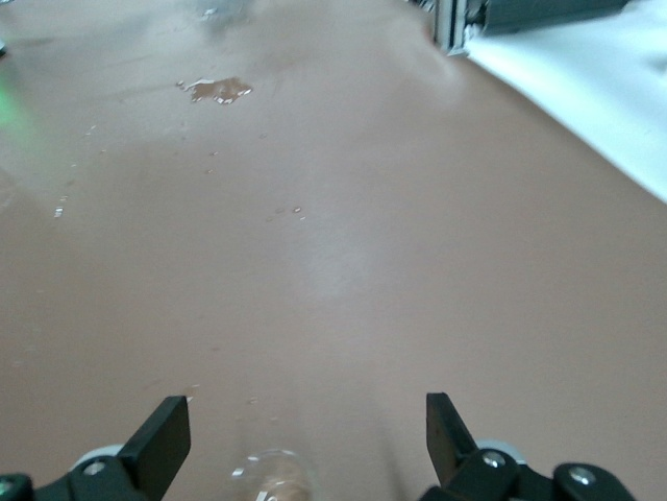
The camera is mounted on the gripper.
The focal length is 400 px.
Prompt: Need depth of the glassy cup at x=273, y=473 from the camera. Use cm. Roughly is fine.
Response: 26 centimetres.

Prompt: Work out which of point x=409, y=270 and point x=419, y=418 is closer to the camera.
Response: Point x=419, y=418.

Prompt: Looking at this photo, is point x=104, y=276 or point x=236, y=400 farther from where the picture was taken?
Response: Point x=104, y=276.

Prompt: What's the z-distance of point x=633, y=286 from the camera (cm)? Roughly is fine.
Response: 33 centimetres.

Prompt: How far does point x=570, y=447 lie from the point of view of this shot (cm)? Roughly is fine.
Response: 25 centimetres.

